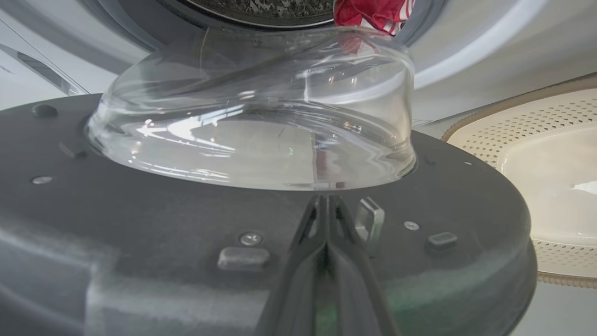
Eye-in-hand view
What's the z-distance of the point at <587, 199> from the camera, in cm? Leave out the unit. 33.4
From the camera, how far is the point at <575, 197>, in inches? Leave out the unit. 13.7
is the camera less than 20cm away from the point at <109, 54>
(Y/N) N
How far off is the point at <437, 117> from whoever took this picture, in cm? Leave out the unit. 45.5
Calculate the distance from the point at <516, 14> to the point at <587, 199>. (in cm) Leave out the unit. 30.4
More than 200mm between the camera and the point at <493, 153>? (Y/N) Y
